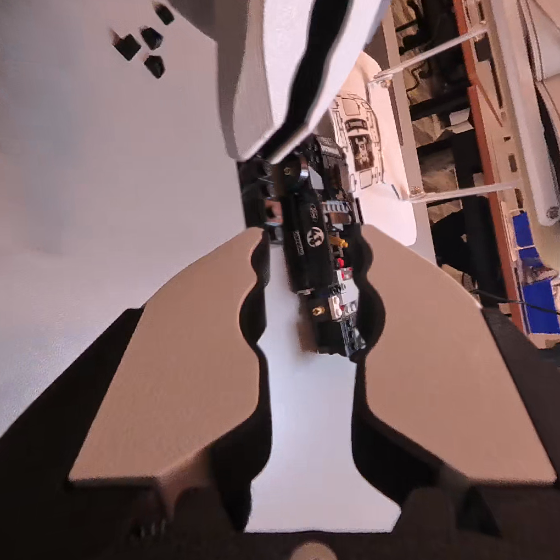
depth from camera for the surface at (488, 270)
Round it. 167cm, roughly.
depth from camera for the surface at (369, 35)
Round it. 16cm, roughly.
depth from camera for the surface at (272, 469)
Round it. 25cm, roughly.
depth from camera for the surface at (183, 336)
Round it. 9cm, roughly.
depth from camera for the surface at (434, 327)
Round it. 9cm, roughly.
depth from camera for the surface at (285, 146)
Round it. 16cm, roughly.
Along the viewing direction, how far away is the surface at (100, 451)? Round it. Depth: 7cm.
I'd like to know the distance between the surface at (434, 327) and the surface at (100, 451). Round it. I'd say 6cm.
